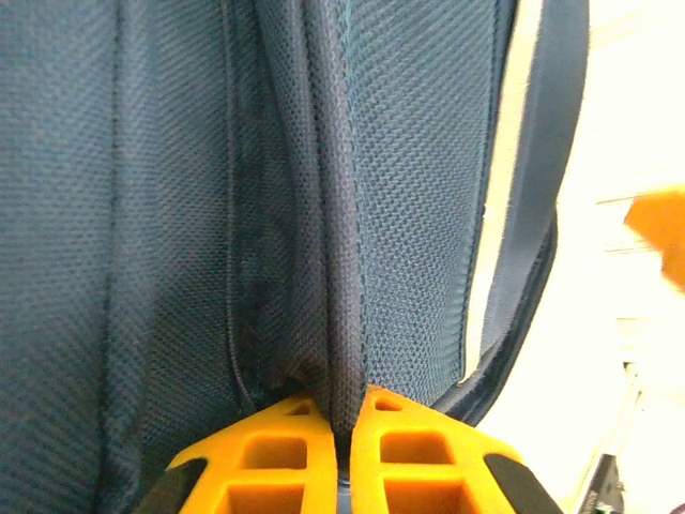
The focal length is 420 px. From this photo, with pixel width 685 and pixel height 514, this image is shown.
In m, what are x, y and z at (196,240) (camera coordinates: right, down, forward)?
(-0.030, -0.003, 0.087)

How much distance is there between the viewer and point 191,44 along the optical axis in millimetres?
80

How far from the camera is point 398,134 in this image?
0.280 feet

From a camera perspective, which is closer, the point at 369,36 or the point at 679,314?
the point at 369,36

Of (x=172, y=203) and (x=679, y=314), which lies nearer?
(x=172, y=203)

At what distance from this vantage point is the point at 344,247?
7.0 cm

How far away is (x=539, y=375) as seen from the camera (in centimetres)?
36.2

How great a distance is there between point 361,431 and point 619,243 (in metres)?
0.672

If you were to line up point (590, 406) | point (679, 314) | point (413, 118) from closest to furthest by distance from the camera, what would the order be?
1. point (413, 118)
2. point (590, 406)
3. point (679, 314)

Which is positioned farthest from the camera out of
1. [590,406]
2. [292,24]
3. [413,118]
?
[590,406]

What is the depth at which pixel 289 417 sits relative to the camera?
77 millimetres

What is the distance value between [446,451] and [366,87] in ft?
0.210

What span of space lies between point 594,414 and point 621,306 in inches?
9.27

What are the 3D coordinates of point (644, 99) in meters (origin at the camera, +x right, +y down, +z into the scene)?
(0.403, -0.204, 0.542)

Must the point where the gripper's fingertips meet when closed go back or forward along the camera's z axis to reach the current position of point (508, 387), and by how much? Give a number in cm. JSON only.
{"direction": "forward", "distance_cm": 22.4}

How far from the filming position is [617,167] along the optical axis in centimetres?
58.1

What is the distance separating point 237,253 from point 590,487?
0.498m

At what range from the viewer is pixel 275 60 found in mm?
68

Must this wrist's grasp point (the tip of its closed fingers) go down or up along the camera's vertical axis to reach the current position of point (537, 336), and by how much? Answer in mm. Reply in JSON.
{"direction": "down", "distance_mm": 38}

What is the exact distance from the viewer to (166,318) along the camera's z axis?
0.274 feet

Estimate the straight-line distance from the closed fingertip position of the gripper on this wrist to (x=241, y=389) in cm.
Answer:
2.4

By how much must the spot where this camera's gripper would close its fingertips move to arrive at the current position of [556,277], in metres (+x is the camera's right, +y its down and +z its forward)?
(0.216, -0.011, 0.320)

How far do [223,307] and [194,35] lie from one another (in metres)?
0.056

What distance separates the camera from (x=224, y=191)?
8.9 centimetres

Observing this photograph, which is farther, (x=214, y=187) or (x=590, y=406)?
(x=590, y=406)

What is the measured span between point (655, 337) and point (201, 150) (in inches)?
28.65

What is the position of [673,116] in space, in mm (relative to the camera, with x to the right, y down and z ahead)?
(429, -176, 527)
